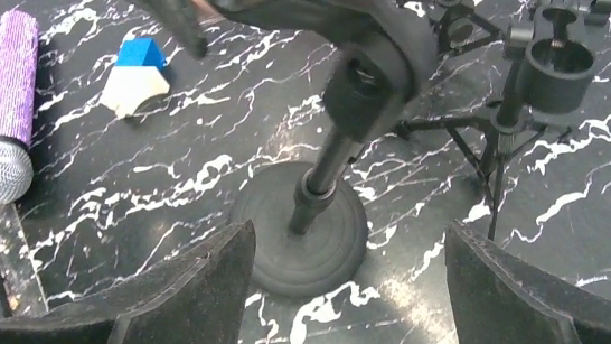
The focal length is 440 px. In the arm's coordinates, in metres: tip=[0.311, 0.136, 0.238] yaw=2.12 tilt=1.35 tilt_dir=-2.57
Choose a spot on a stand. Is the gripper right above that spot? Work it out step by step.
Stand: at (551, 73)
Where the gripper would land: (376, 329)
Offset right in the image ~ 0.079 m
Offset up in the image ~ 0.061 m
Image right, in the arm's axes = (cos(yaw), sin(yaw)) = (cos(2.12), sin(2.12)) = (-0.522, 0.853)
Image up, in the arm's axes = (-sin(yaw), cos(yaw)) = (-0.853, -0.522)
Move = offset right * image right + offset up * image up = 0.079 * (-0.522, 0.853) + 0.061 * (-0.853, -0.522) = (-0.093, 0.036) m
Goal = tip + move = (0.311, 0.136) + (-0.093, 0.036) = (0.218, 0.172) m
Length of the move = sqrt((-0.093)**2 + 0.036**2) = 0.100 m
Lined up (within 0.02 m)? 0.100 >= 0.02, so no
